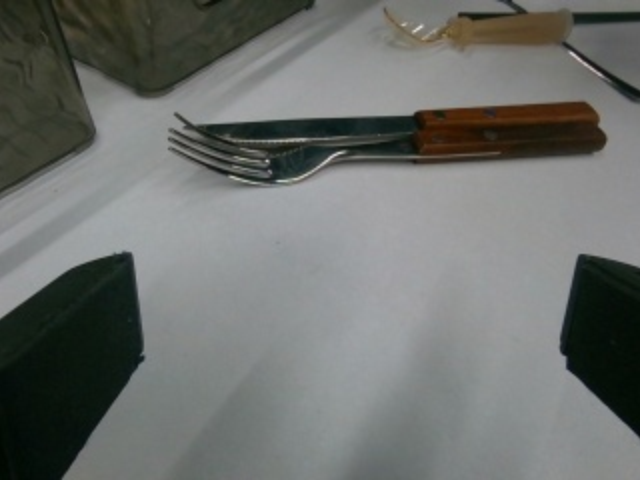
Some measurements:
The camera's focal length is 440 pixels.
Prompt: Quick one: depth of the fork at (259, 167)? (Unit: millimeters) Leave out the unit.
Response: 182

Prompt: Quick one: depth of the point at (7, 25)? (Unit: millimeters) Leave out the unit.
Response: 134

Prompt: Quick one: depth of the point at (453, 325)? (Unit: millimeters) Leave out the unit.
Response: 150

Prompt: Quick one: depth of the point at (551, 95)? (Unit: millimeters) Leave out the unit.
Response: 250

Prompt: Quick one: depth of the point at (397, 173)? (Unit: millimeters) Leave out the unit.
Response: 195

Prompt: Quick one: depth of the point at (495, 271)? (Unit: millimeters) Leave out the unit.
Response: 166

